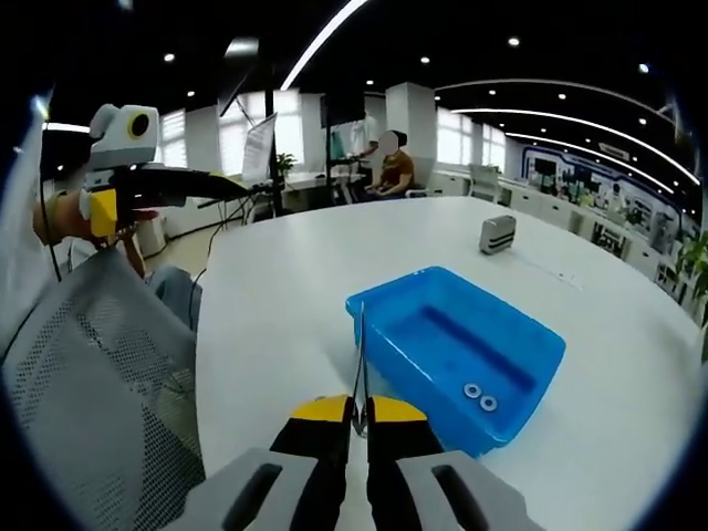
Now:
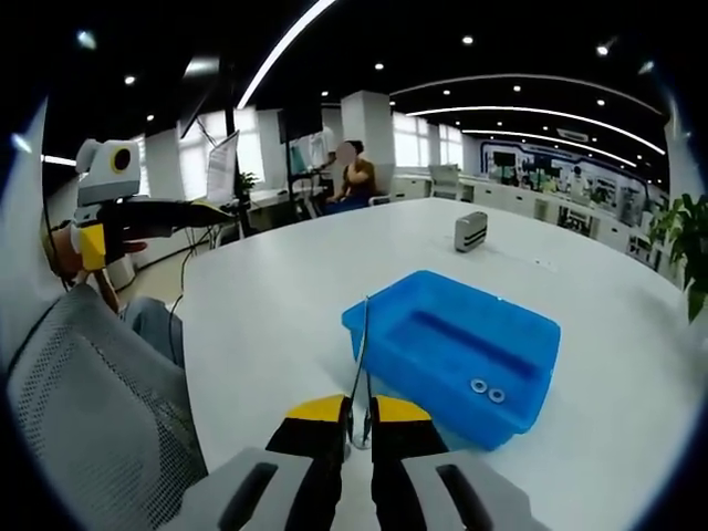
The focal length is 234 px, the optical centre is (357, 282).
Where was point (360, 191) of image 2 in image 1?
[398, 183]
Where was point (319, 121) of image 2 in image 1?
[361, 109]
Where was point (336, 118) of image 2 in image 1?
[380, 108]
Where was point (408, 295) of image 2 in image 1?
[419, 290]
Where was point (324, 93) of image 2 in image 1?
[369, 82]
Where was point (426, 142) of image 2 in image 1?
[469, 140]
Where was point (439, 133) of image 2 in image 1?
[483, 133]
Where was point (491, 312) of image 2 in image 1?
[498, 318]
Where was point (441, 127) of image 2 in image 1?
[485, 127]
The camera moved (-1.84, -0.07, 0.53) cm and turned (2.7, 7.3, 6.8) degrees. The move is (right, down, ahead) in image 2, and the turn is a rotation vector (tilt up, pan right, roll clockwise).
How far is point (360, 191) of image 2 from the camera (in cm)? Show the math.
Same point in image 1: (398, 183)
Lens distortion: too large to triangulate
Estimated depth ≈ 204.4 cm
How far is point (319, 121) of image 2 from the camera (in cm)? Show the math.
Same point in image 1: (361, 109)
Lens distortion: too large to triangulate
Estimated depth ≈ 146.9 cm
